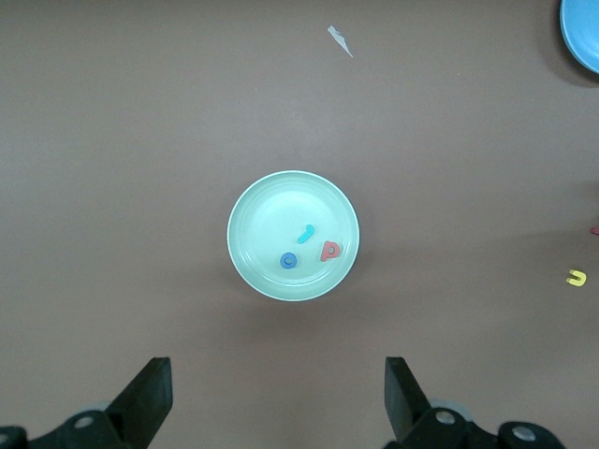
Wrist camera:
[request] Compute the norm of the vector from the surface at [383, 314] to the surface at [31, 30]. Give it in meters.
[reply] approx 0.683 meters
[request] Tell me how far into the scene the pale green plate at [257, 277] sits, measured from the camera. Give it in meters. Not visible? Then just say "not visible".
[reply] That's 0.559 meters.
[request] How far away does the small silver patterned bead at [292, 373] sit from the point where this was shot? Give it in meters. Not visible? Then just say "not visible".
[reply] not visible
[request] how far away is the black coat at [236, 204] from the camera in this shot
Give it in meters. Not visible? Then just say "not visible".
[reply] not visible
